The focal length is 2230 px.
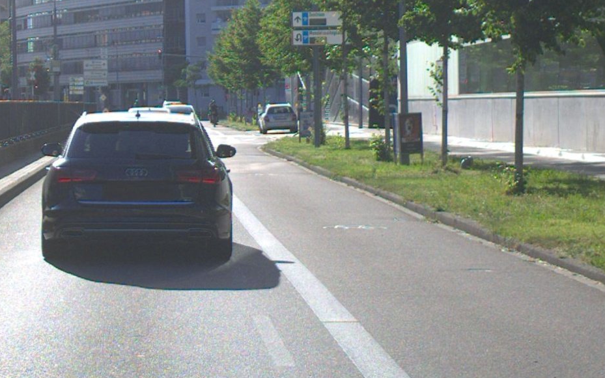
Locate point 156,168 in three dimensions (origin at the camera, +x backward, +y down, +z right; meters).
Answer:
(-20.22, -0.19, -1.32)

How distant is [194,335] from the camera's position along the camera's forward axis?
14489 millimetres

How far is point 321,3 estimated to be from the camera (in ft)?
238

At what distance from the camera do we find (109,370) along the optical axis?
12653 mm

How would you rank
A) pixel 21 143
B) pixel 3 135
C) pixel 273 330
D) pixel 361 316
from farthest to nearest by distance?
pixel 21 143, pixel 3 135, pixel 361 316, pixel 273 330

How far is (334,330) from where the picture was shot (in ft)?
48.4

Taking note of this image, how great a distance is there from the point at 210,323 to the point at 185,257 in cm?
609

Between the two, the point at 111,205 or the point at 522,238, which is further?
the point at 522,238

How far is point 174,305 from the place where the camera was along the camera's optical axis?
16.6 m

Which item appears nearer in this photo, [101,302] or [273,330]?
[273,330]

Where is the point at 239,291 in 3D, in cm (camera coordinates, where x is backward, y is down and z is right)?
(-1755, 80, -50)

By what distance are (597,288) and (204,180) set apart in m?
3.97

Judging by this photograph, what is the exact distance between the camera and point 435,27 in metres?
53.0

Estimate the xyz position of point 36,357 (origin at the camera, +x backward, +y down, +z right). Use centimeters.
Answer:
(-1328, 100, -158)

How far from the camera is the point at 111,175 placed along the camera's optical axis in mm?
20282

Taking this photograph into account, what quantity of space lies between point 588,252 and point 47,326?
771 centimetres

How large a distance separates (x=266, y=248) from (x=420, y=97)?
1039 inches

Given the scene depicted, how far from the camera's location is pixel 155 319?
50.3 feet

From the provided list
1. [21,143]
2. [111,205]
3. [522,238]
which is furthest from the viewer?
[21,143]

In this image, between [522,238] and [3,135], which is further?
[3,135]

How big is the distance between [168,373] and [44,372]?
0.70 meters

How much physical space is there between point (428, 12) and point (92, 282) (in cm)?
2608

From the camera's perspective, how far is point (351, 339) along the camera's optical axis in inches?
564
